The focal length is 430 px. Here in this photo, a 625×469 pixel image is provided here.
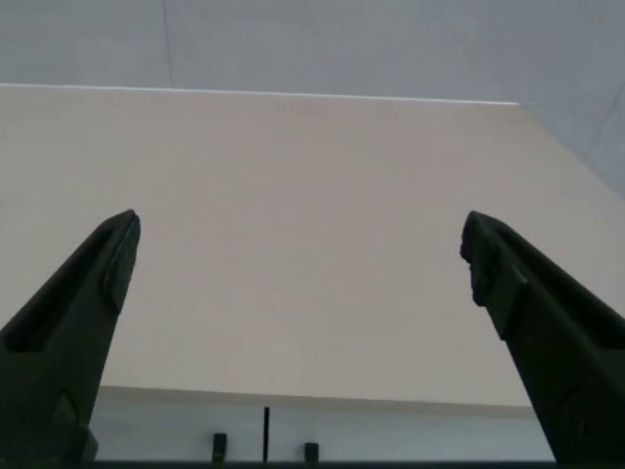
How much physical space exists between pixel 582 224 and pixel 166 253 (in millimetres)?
448

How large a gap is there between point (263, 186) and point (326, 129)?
0.546 feet

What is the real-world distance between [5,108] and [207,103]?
301 mm

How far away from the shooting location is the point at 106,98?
2.075 feet

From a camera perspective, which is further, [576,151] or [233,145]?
[576,151]

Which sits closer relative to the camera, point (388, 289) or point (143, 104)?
point (388, 289)

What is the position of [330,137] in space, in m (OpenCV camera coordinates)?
(0.023, -0.133, 0.591)

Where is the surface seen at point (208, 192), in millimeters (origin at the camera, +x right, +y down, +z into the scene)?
(-117, -47, 473)

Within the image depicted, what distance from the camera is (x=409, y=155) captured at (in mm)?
574

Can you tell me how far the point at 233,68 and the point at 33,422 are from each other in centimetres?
74.3

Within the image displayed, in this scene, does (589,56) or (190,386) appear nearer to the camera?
(190,386)

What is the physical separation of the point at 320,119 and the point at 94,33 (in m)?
0.412

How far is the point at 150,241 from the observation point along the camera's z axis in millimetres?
405

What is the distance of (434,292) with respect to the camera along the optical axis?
0.395 meters

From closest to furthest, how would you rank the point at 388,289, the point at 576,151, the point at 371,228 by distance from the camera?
the point at 388,289 < the point at 371,228 < the point at 576,151

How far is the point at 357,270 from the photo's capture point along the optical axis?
1.329 ft

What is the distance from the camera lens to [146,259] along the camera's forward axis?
1.271 feet

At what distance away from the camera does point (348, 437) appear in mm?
360

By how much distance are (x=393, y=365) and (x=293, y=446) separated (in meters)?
0.127

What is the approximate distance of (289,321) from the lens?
13.96 inches

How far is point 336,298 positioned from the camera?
0.377 meters

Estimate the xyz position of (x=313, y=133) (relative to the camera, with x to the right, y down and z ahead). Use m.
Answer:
(0.000, -0.139, 0.593)

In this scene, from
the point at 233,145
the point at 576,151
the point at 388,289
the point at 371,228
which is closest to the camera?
the point at 388,289
